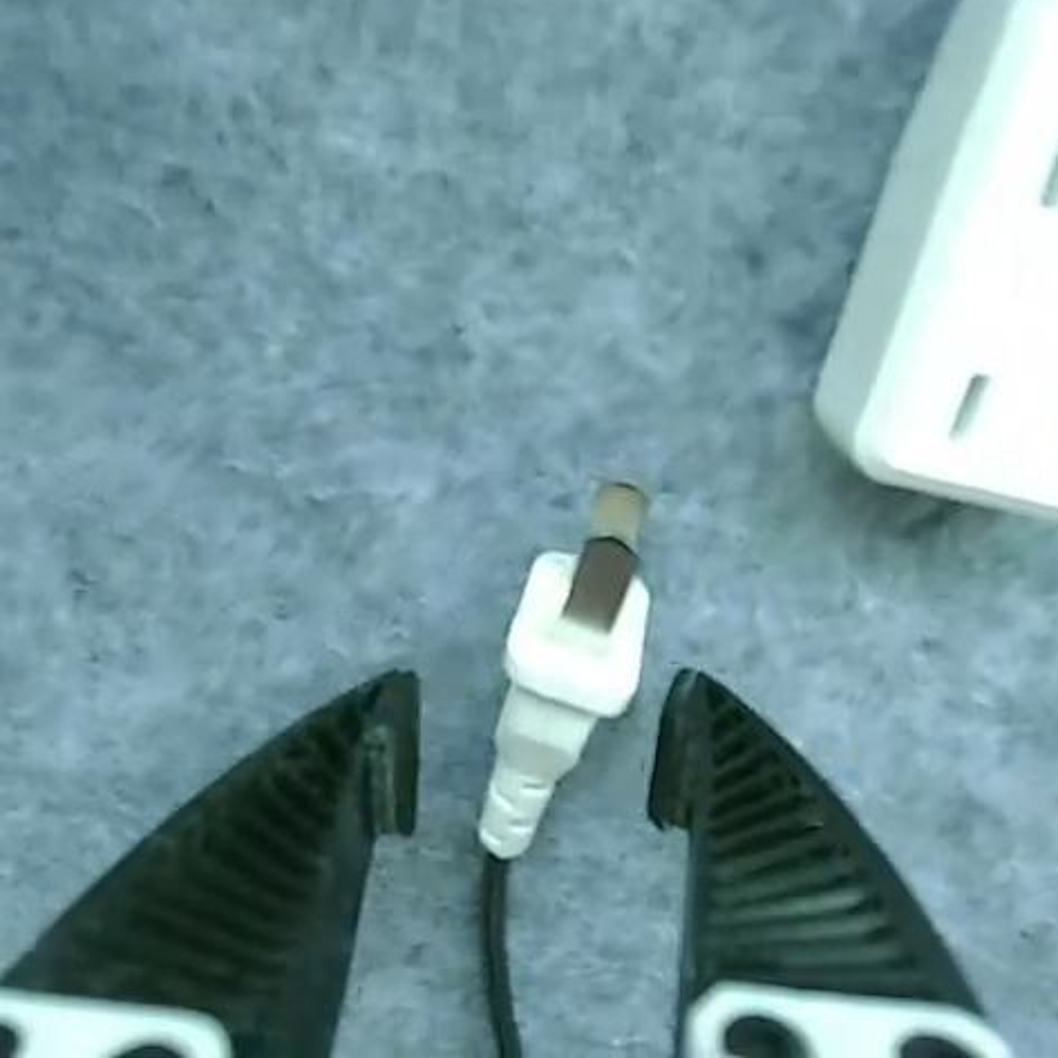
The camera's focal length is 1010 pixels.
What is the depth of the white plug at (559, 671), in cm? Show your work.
True size ≈ 1.5 cm
Opposite edges: (503, 663), (638, 683)
Apparent size = sqrt((638 - 503)^2 + (683 - 663)^2) = 136 px
Distance = focal length * true size / apparent size = 1010 * 1.5 / 136 = 11.1 cm
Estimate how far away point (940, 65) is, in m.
0.100
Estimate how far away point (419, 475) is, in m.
0.124
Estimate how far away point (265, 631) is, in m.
0.133
